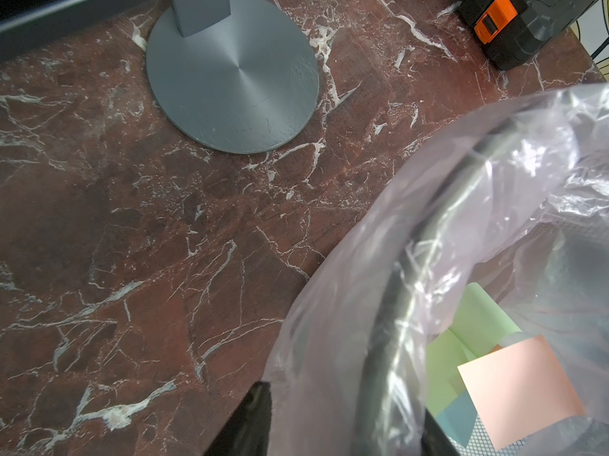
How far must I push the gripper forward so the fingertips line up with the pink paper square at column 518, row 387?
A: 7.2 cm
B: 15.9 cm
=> A
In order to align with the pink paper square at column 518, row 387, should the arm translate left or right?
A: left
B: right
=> B
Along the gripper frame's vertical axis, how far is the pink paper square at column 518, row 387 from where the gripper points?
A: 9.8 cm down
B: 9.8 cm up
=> A
